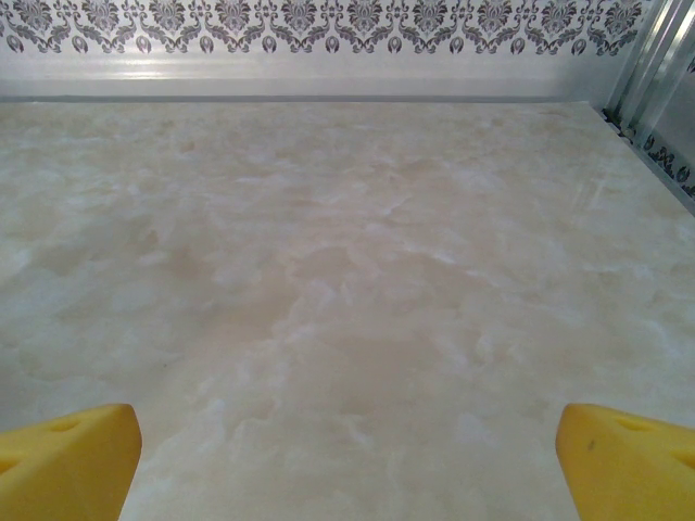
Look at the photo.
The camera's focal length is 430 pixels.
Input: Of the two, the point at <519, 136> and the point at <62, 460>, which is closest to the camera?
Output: the point at <62, 460>
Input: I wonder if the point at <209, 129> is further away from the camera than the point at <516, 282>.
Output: yes
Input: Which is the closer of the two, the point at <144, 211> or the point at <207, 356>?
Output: the point at <207, 356>
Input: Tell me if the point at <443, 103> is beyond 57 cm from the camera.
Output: no
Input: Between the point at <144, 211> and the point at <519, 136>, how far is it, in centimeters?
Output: 30.9 cm
